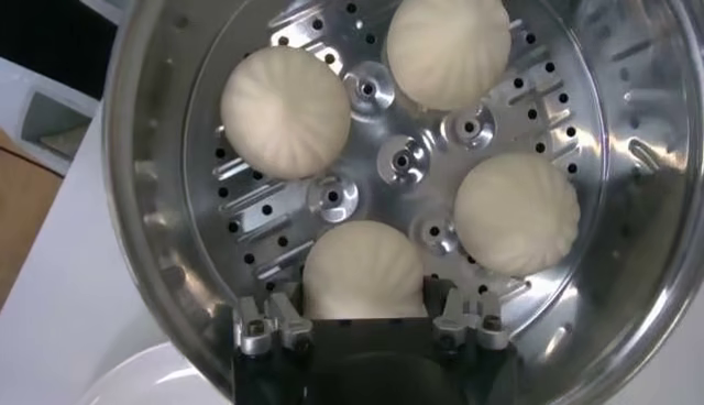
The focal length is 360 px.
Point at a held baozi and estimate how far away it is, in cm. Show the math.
Pixel: (363, 270)
Edges: (303, 271), (422, 268)
Apparent size = sqrt((422 - 303)^2 + (271 - 268)^2) = 119 px
Physical size: about 7.8 cm
Depth = focal length * physical size / apparent size = 360 * 7.8 / 119 = 23.6 cm
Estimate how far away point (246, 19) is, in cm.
22.5
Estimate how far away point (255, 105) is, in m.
0.188
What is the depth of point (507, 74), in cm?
24.3
